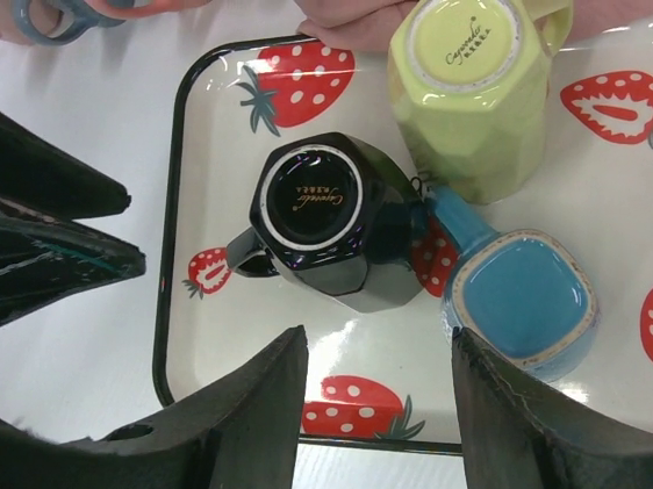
(1) If this photo were rotated 360 degrees, which side would the yellow-green mug at x=473, y=47 be on, left or right?
Solution: right
(2) If the photo is cropped starting at the upper edge, would the yellow-green mug at x=473, y=47 be removed before the blue mug at x=521, y=296?
Solution: yes
